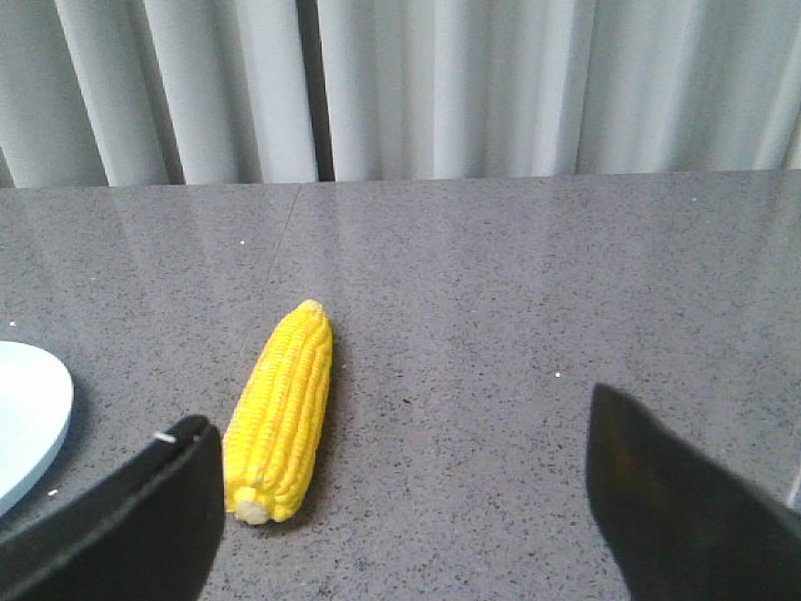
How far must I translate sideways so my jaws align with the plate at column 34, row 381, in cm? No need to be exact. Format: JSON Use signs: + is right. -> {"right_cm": -25}
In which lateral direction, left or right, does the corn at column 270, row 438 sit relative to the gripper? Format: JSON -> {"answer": "left"}
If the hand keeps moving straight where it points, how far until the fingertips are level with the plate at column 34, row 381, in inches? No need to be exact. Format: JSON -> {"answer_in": 11}
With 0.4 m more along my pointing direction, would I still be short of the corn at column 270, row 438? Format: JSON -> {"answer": false}
